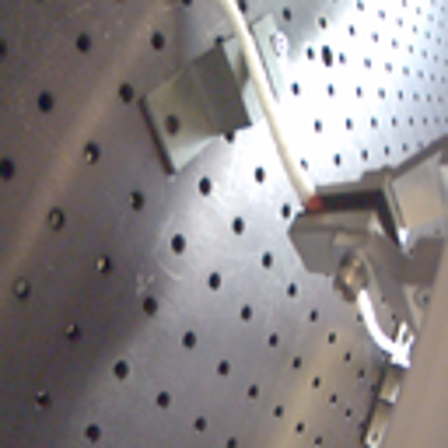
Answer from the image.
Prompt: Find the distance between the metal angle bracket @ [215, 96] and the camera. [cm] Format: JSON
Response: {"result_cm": 16.6}

